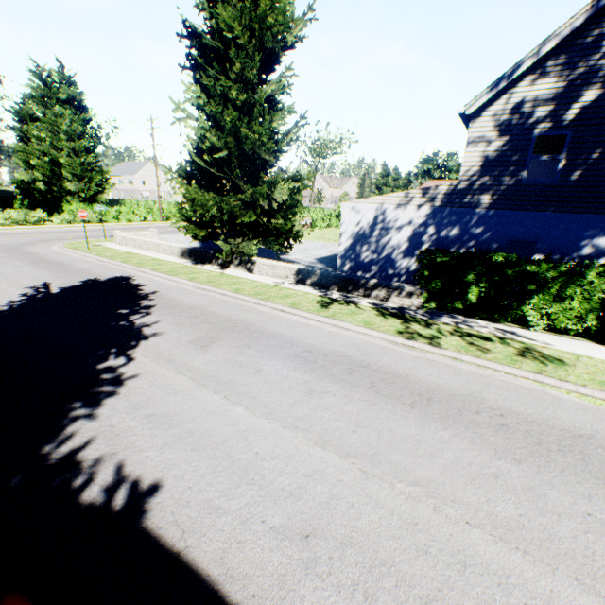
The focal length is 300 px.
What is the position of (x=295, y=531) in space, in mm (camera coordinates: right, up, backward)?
(-79, -2552, -3367)

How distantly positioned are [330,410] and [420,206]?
1075cm

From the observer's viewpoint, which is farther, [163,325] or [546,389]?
[163,325]

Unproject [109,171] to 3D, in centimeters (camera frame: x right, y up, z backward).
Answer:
(-3816, 2585, -5972)

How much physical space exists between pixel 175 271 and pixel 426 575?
13835mm

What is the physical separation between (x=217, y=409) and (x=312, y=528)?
252cm

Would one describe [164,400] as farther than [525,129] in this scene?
No

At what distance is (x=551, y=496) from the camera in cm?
392

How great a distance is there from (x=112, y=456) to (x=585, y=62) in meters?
15.8

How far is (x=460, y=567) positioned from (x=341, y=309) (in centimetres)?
746

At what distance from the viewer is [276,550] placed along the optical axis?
125 inches

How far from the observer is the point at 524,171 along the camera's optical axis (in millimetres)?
10828

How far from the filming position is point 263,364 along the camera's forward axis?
22.1 feet

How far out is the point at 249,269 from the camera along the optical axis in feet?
47.7

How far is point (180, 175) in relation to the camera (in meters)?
14.4

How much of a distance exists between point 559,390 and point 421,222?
864cm

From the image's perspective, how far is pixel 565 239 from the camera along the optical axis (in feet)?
35.0

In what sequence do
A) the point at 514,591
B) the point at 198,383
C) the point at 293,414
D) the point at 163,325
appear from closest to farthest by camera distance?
the point at 514,591 < the point at 293,414 < the point at 198,383 < the point at 163,325

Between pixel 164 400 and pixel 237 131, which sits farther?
pixel 237 131

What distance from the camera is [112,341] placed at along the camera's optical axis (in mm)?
7445

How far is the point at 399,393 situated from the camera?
233 inches

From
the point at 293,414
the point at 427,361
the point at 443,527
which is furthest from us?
the point at 427,361

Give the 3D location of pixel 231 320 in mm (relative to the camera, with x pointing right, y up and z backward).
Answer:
(-2138, -552, -9062)
